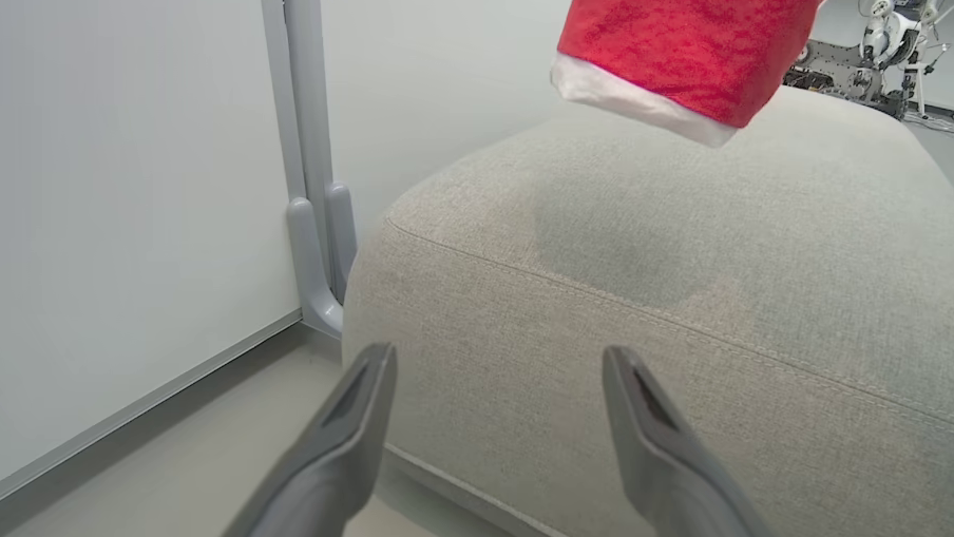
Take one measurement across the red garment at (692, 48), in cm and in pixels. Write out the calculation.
True span ≈ 12.7 cm
Edge pixels: (558, 48), (802, 48)
Span in pixels = 802 − 558 = 244 px
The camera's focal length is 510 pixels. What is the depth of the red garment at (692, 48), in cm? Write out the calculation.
Depth = focal length × true span / span in pixels = 510 × 12.7 / 244 = 26.5 cm
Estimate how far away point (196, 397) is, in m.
0.694
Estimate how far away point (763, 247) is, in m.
0.375
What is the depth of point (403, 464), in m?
0.526
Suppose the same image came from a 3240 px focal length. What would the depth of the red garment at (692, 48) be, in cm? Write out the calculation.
Depth = focal length × true span / span in pixels = 3240 × 12.7 / 244 = 168.6 cm
